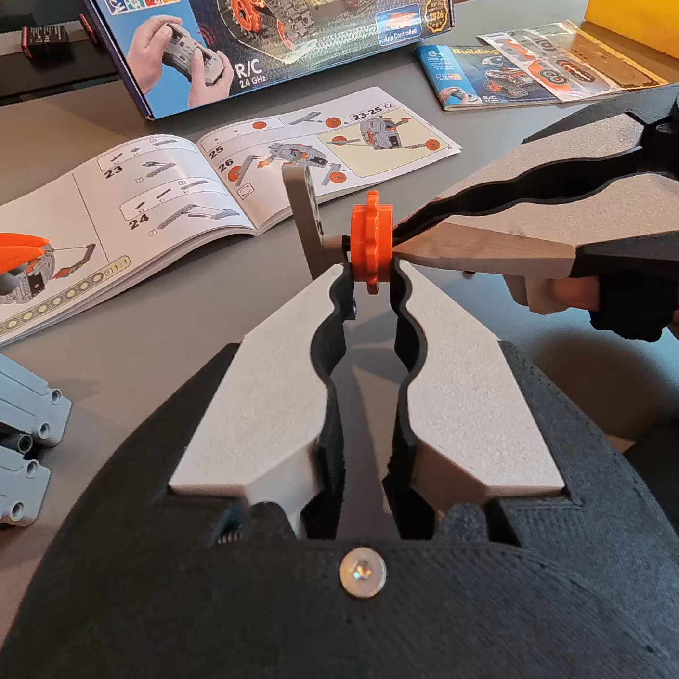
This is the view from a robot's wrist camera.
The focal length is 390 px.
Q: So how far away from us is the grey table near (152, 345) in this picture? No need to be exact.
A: 9 inches
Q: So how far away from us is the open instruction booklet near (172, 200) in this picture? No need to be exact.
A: 10 inches
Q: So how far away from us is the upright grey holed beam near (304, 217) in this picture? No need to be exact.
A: 5 inches
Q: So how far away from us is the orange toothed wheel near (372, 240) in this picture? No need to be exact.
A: 5 inches
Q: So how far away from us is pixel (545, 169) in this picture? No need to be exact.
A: 5 inches
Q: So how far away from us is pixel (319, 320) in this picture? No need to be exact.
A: 4 inches
